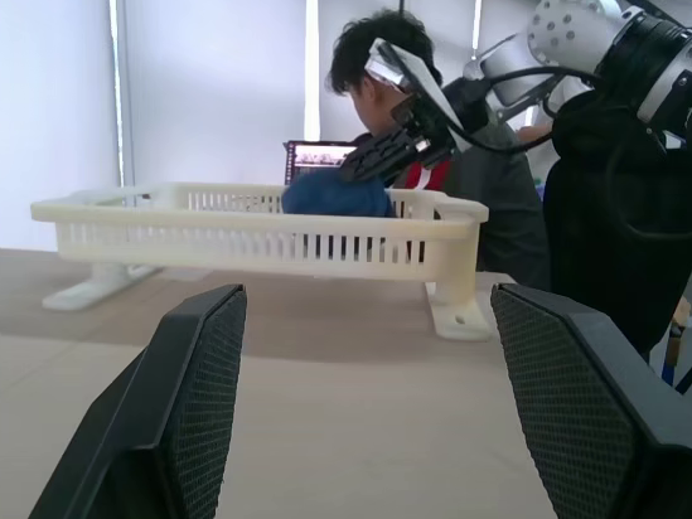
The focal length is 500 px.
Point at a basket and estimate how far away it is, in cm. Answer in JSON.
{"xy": [221, 227], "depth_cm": 36.8}
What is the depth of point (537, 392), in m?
0.082
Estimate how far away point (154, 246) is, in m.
0.383
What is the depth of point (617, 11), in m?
0.348
